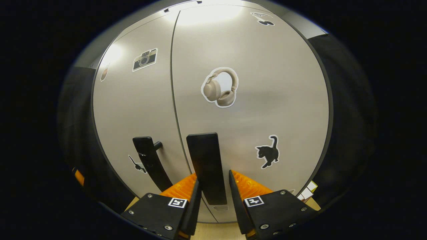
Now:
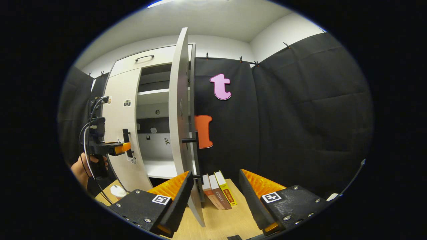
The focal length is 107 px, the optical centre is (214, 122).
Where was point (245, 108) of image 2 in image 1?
hidden
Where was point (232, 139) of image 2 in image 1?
hidden
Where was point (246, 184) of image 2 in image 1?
on the gripper
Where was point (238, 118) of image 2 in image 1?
hidden
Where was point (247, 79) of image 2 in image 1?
hidden
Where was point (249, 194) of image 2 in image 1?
on the gripper
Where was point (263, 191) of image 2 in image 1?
on the gripper
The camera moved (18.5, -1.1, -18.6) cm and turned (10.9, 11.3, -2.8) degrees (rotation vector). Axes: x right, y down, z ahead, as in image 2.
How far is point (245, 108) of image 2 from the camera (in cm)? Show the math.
Match in image 1: hidden, so can't triangulate
Depth ≈ 94.1 cm
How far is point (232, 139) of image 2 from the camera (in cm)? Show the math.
Match in image 1: hidden, so can't triangulate
Depth ≈ 91.9 cm
